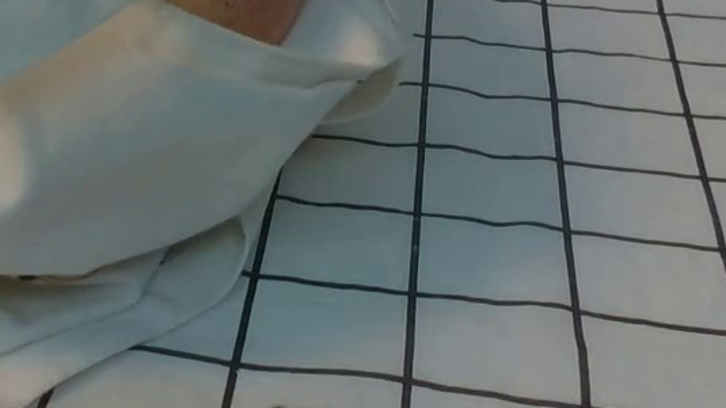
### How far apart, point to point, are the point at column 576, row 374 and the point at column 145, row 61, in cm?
15.2 cm

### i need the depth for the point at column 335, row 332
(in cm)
35.7 cm

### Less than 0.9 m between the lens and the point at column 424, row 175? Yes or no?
yes

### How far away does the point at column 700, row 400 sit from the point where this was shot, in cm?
35.1 cm

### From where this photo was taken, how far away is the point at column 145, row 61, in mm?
287 mm

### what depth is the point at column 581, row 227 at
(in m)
0.411 m

